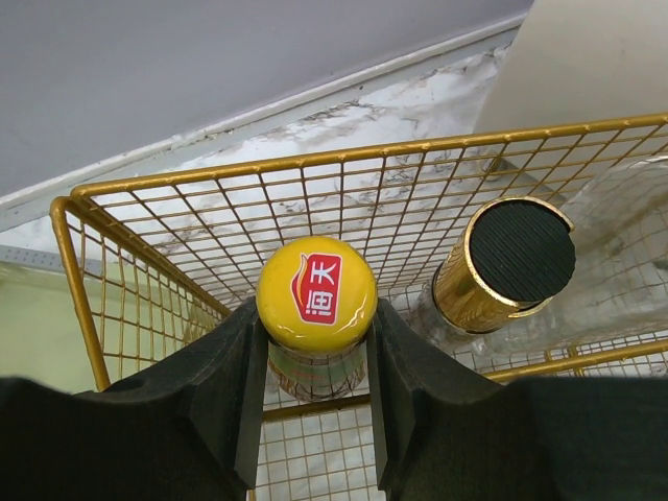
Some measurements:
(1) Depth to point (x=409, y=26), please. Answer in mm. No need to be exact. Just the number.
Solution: 403
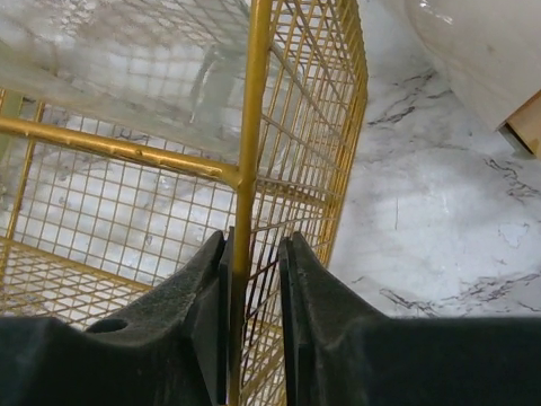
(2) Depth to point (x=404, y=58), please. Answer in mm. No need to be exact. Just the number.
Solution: 281
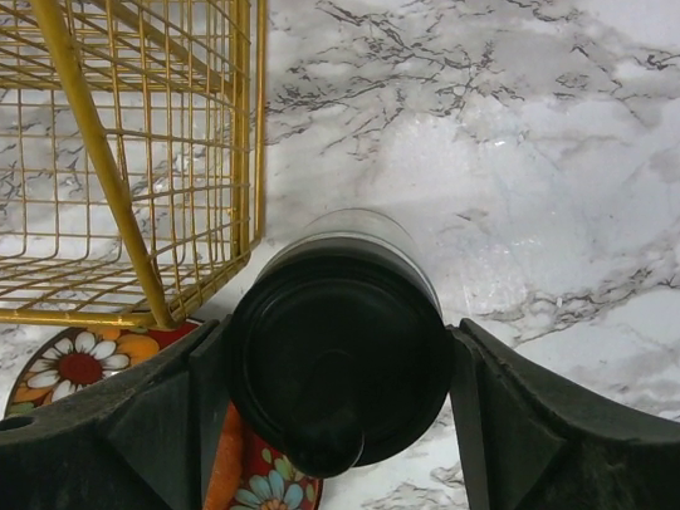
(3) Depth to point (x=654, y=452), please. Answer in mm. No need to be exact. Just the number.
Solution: 49
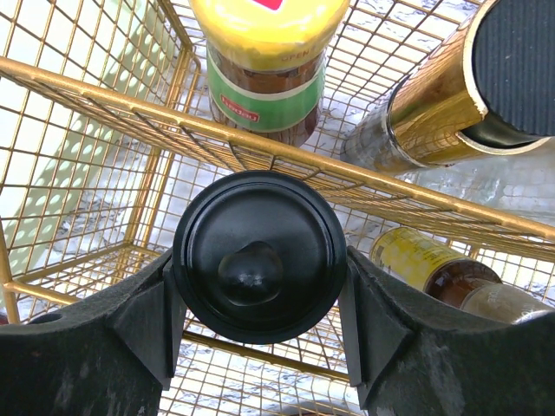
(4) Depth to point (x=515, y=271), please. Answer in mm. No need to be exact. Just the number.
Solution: 300
